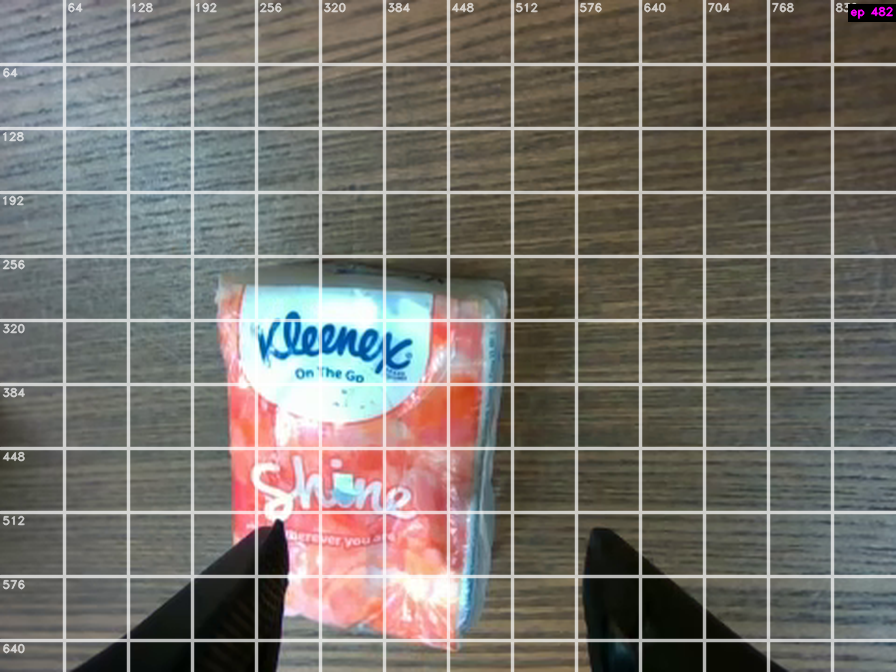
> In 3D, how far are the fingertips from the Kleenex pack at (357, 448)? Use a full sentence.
The Euclidean distance from the gripper fingertips to the Kleenex pack at (357, 448) is 2.8 centimeters.
